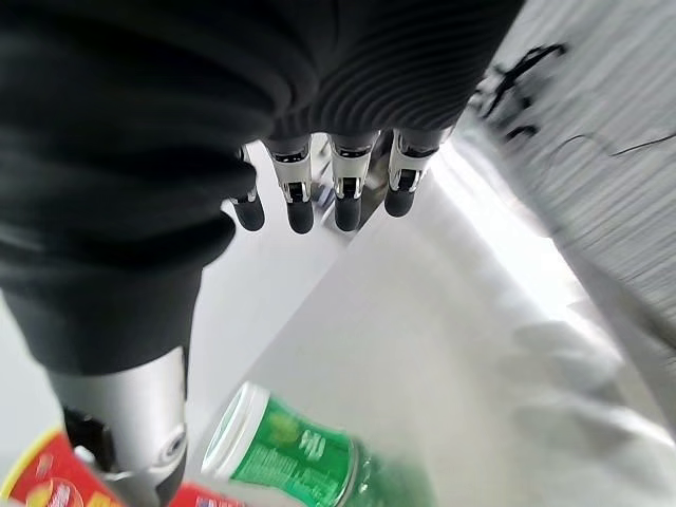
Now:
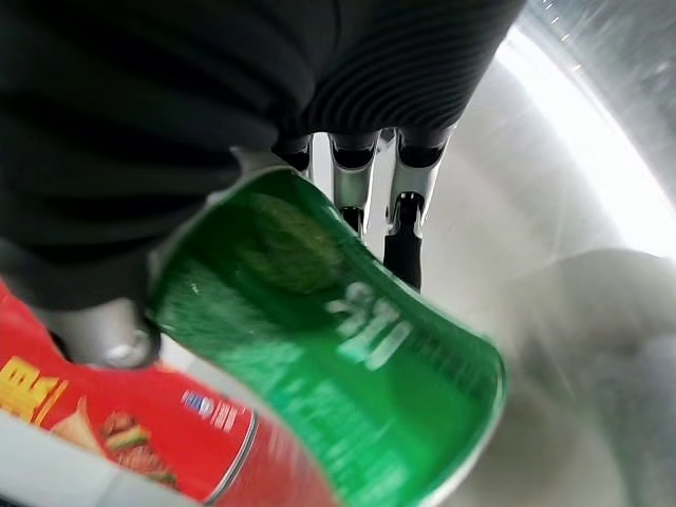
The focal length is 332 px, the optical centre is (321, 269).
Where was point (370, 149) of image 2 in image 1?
on the gripper
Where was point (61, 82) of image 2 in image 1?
on the gripper
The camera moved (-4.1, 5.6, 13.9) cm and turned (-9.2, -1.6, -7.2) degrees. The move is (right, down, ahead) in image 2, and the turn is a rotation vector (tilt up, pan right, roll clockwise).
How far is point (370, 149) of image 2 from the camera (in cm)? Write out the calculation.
In image 1: it moves with the camera, so can't triangulate
Depth ≈ 11.9 cm
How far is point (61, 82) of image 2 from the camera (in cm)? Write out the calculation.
In image 1: it moves with the camera, so can't triangulate
Depth ≈ 4.2 cm
